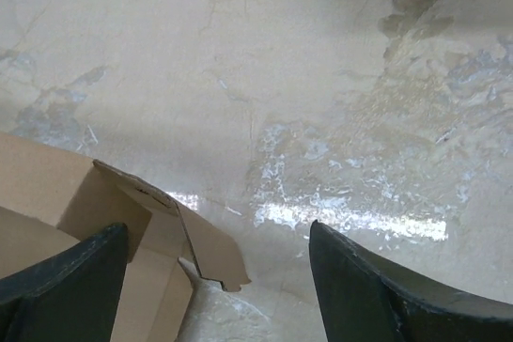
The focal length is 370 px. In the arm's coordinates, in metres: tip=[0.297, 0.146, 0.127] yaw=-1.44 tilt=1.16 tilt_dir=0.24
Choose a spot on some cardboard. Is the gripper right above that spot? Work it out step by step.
Cardboard: at (21, 199)
Spot straight below the gripper: (257, 254)
Gap right in the picture ≈ -0.063 m
Gap up in the picture ≈ 0.008 m
Picture right, in the arm's axes = (cos(yaw), sin(yaw)) = (cos(-1.44), sin(-1.44)) = (0.130, -0.991)
Picture up, in the arm's axes = (-sin(yaw), cos(yaw)) = (0.991, 0.130)
Move = gap right × picture right + gap up × picture up = -0.063 × (0.130, -0.991) + 0.008 × (0.991, 0.130) = (0.000, 0.063) m
New position = tip + move = (0.297, 0.146) + (0.000, 0.063) = (0.297, 0.209) m
Distance to move = √(0.000² + 0.063²) = 0.063 m
Lined up (within 0.02 m)? 0.063 ≥ 0.02, so no
